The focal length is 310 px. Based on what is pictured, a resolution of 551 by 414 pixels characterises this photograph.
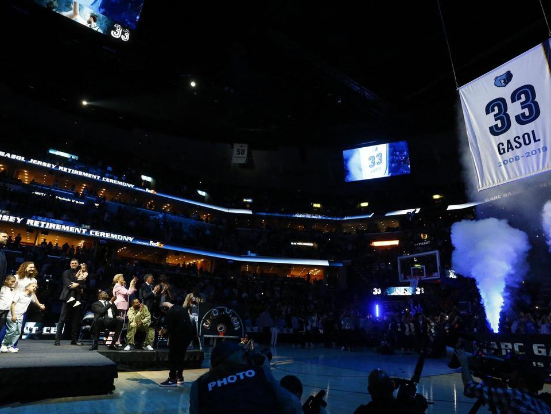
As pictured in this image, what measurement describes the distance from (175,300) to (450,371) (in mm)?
8838

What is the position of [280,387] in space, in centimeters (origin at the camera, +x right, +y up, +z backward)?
(4, -114, -196)

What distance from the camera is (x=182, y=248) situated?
26.1 m

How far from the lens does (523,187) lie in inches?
743

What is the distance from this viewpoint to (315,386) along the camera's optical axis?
6.54 m

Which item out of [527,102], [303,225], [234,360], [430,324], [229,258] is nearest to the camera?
[234,360]

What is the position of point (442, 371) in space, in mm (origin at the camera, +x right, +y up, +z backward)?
(5327, -5217, -9689)

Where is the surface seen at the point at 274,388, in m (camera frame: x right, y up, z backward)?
(0.00, -1.11, -1.89)

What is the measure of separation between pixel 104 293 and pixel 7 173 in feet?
76.3

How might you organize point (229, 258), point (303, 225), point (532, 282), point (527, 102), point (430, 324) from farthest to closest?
1. point (303, 225)
2. point (229, 258)
3. point (532, 282)
4. point (430, 324)
5. point (527, 102)

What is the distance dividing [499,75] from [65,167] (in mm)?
26668

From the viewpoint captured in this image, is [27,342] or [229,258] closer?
[27,342]

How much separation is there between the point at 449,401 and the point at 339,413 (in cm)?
240

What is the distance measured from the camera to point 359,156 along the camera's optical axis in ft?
60.8

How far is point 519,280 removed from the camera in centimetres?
1749

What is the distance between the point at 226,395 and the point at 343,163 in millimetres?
18192

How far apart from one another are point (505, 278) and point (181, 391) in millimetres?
17920

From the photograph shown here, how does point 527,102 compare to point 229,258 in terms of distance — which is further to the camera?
point 229,258

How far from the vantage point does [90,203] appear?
24587 millimetres

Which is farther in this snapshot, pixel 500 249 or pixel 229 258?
pixel 229 258

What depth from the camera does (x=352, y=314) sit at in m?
17.9

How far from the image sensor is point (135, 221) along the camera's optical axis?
2531cm

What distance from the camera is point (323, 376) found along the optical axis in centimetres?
768
